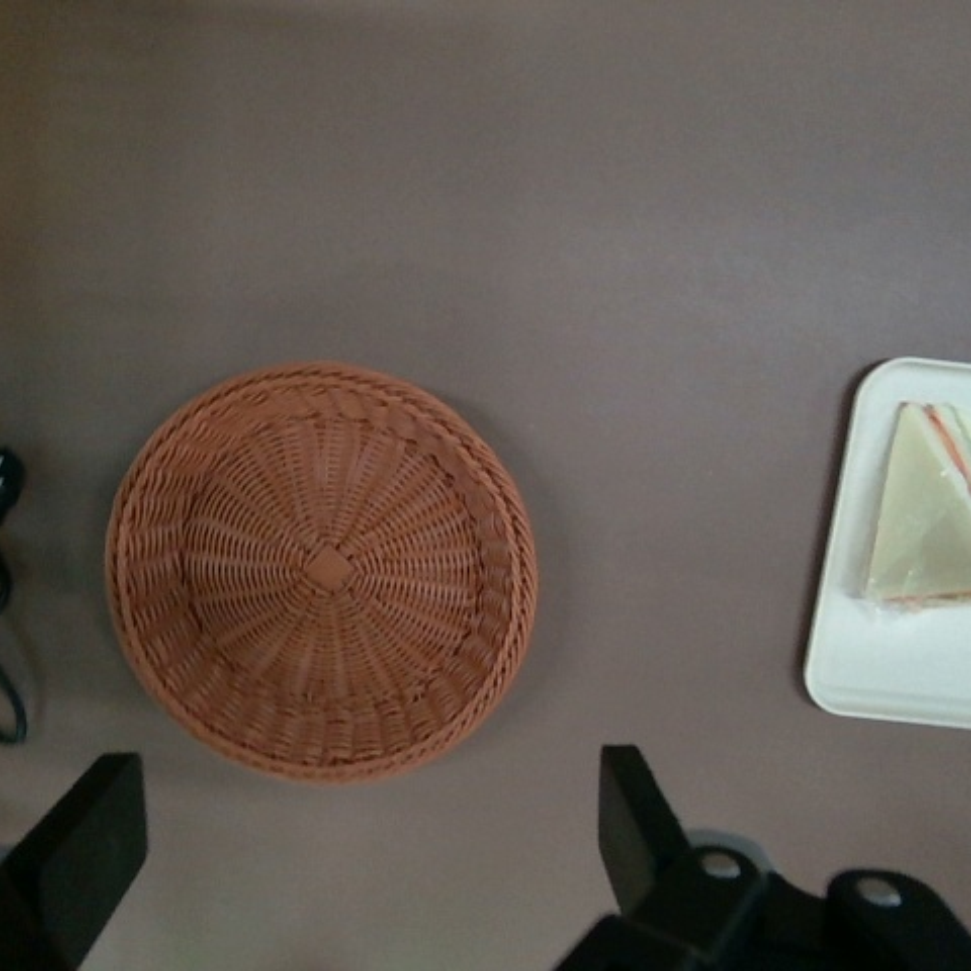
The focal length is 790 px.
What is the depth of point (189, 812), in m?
0.619
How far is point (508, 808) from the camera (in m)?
0.611
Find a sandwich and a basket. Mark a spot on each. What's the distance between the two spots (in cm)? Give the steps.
Sandwich: pixel (947, 537), depth ≈ 56.2 cm
Basket: pixel (322, 561), depth ≈ 56.8 cm
Offset across the image ≈ 45.1 cm
Depth offset = 56.8 − 56.2 = 0.6 cm
Distance = √(offset across the image² + depth offset²) = √(45.1² + 0.6²) = 45.1 cm
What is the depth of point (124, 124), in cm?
53.2
